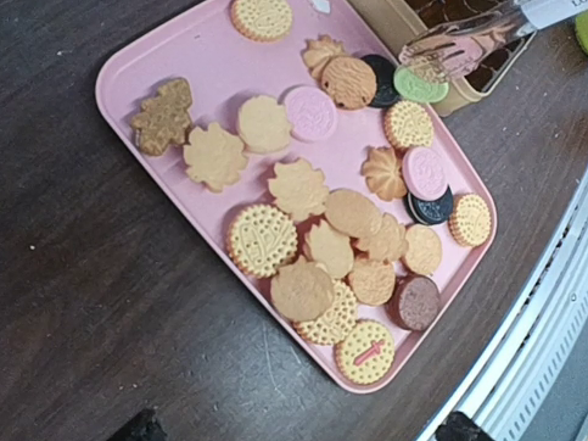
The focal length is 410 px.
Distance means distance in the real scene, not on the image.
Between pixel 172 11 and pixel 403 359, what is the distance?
12.61 inches

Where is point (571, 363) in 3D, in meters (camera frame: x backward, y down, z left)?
(-0.402, 0.174, -0.339)

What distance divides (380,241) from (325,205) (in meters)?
0.048

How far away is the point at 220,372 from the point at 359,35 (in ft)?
0.953

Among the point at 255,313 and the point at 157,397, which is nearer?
the point at 157,397

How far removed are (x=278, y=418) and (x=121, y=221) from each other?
6.81 inches

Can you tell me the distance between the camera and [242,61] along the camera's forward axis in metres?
0.287

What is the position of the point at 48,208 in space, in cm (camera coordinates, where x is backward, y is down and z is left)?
(-22.9, -0.8, 15.6)

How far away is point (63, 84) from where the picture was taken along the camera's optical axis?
0.240 meters

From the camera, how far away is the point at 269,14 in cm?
28.9

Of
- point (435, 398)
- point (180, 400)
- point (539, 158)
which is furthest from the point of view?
point (539, 158)

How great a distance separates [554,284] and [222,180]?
1.258 ft

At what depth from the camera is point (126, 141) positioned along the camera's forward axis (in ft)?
0.789

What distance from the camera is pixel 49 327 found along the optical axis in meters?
0.221

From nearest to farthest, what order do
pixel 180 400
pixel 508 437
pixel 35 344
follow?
pixel 35 344
pixel 180 400
pixel 508 437

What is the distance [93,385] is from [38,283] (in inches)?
2.89

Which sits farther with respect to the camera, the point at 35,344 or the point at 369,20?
the point at 369,20

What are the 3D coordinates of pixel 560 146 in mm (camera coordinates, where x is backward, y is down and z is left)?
(-438, -94, -337)

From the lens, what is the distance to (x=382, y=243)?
0.957ft

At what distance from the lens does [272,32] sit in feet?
0.945

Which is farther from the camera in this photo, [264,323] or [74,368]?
[264,323]

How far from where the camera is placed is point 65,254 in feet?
0.757

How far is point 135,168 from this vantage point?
0.254 meters
